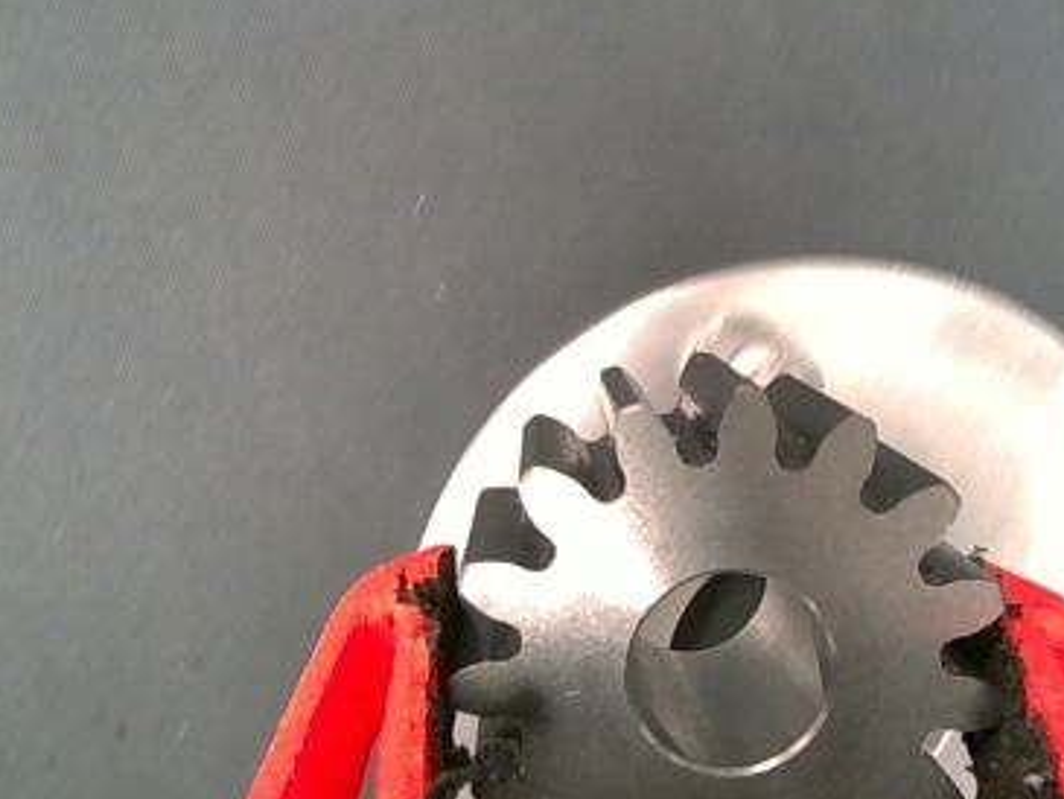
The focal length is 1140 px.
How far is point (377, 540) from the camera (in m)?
0.191
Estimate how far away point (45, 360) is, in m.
0.182
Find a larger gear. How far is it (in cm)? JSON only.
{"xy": [765, 552], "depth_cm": 8.2}
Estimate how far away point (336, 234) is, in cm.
18.4
